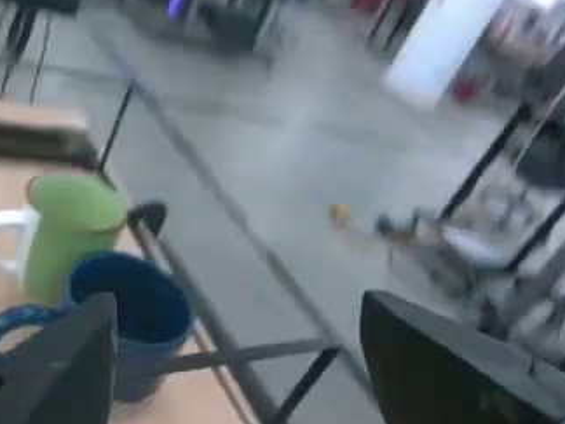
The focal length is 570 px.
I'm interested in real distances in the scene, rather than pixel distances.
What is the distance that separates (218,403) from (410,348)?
44.6 cm

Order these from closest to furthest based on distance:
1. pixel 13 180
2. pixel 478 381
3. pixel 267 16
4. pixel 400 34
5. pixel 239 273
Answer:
pixel 478 381
pixel 13 180
pixel 239 273
pixel 267 16
pixel 400 34

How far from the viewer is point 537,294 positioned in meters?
2.998

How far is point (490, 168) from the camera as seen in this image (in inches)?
152.00

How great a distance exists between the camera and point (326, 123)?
15.126ft

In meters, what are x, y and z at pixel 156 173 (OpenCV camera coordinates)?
(-0.639, -0.193, 2.785)

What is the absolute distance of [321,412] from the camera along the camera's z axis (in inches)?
77.00

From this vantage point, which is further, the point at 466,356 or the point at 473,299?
the point at 473,299

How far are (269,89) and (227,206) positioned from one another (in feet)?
7.045

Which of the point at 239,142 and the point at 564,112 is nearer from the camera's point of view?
the point at 564,112

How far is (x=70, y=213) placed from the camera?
1.465 ft

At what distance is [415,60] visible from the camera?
18.133ft

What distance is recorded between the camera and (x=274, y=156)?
142.47 inches

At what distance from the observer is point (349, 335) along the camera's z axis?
2.412 metres

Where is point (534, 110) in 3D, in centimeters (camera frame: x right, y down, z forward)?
(121.6, -49.8, 302.8)

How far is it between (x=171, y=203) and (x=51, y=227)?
221.5cm

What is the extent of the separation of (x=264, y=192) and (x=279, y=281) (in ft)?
2.497

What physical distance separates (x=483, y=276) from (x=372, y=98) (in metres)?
2.673

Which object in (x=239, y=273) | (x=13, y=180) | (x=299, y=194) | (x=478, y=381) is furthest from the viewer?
(x=299, y=194)

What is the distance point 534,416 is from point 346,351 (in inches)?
91.28

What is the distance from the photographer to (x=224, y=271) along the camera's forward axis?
2.372 m

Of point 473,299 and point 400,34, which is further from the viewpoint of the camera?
point 400,34

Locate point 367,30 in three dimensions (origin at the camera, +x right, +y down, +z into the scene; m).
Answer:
(0.785, -1.750, 5.674)
